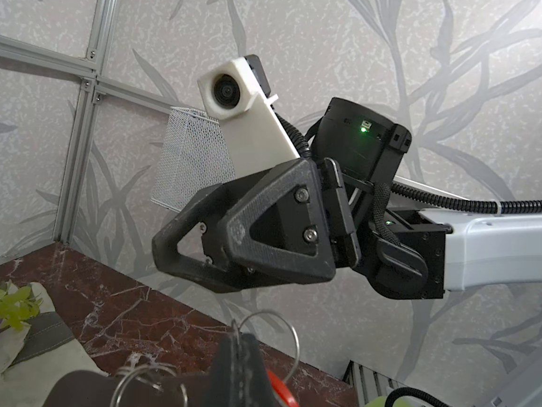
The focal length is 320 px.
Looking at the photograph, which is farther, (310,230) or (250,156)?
(250,156)

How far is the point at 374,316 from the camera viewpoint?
27.53 inches

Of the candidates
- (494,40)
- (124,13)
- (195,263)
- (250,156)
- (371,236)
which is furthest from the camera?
(124,13)

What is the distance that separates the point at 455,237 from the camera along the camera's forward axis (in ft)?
0.91

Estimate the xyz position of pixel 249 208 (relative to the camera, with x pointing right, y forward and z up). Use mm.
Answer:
(-11, 149, -2)

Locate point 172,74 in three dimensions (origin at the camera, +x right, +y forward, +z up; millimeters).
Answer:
(-221, 665, 268)

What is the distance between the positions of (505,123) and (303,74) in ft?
1.20

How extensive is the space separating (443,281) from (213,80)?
0.24m

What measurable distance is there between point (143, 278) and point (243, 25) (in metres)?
0.59

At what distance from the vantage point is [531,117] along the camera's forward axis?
1.939 ft

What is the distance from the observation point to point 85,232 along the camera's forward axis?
768 millimetres

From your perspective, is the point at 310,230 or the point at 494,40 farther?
the point at 494,40

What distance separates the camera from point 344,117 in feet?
0.86

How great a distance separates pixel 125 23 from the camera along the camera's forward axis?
65.7cm

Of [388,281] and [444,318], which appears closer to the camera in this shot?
[388,281]

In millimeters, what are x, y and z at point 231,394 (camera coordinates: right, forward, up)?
(-9, 74, -39)

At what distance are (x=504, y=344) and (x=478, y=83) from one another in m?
0.46

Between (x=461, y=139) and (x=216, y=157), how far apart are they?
0.47 metres

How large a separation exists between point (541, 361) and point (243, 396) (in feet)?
1.34

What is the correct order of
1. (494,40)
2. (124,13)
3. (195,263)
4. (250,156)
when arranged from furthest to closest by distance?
1. (124,13)
2. (494,40)
3. (250,156)
4. (195,263)

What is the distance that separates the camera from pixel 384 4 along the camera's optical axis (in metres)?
0.58

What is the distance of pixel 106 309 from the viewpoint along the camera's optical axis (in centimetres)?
58.5

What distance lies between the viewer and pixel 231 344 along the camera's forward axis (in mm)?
90
